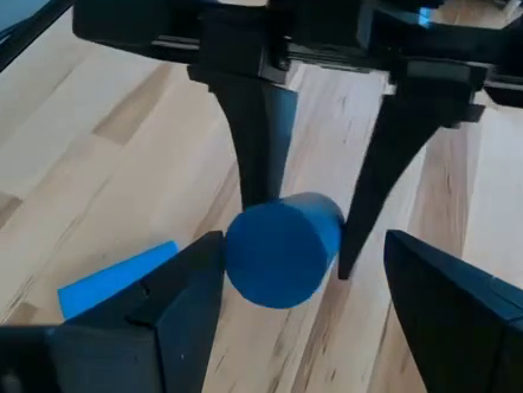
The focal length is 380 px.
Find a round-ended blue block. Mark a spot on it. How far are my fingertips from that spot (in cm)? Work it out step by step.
Where the fingertips would meet: at (308, 247), depth ≈ 10.9 cm
Round-ended blue block: at (284, 233), depth ≈ 10.4 cm
Ahead = object depth − fingertip depth = 10.4 − 10.9 = -0.5 cm
Right of the fingertips ≈ -0.7 cm
Down from the fingertips ≈ -0.4 cm
Straight-line distance = √(ahead² + right² + down²) = √((-0.5)² + (-0.7)² + (-0.4)²) = 0.9 cm
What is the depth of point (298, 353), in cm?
24.3
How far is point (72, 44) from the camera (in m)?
0.346
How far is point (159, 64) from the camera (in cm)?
34.5
